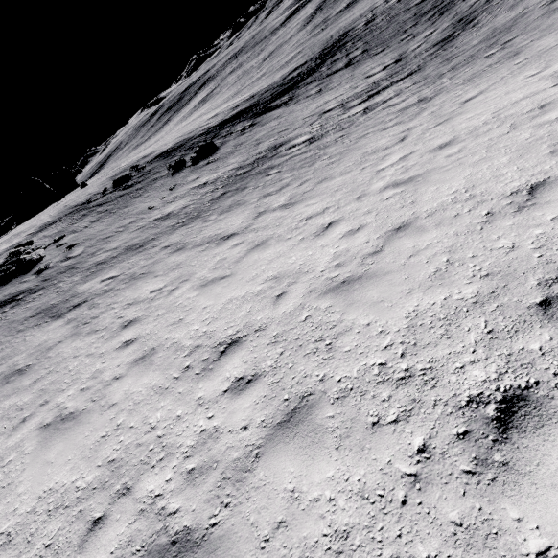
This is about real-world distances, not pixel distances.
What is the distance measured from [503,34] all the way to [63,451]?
71.9ft

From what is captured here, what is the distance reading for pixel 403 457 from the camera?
2818 millimetres

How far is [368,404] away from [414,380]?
0.57 meters

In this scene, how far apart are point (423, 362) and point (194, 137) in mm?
32969

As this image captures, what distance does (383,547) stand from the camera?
2386mm

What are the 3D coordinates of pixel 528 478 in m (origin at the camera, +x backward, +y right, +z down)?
(-2.31, 1.90, 1.52)

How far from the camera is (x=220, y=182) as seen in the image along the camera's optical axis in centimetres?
1775

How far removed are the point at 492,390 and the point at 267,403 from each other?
2.56 m

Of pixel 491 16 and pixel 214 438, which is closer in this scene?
pixel 214 438

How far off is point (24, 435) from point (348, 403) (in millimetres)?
6492

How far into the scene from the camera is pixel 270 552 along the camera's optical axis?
2714 millimetres

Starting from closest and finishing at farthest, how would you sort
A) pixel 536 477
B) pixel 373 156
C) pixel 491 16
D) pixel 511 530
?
1. pixel 511 530
2. pixel 536 477
3. pixel 373 156
4. pixel 491 16

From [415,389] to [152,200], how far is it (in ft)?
67.2

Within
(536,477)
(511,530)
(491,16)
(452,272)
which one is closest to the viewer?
(511,530)

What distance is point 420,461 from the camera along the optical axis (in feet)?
8.96

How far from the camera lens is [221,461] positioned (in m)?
3.70

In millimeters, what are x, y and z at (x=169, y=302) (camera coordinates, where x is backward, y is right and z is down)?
(-8365, -2966, 630)

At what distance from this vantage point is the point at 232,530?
3.01 meters

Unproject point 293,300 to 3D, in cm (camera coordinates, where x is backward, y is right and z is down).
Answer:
(-586, 29, 41)

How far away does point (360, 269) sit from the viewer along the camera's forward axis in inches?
222

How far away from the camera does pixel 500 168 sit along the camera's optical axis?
6.17 metres

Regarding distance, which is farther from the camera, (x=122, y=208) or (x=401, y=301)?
(x=122, y=208)

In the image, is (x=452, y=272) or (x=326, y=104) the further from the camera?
(x=326, y=104)
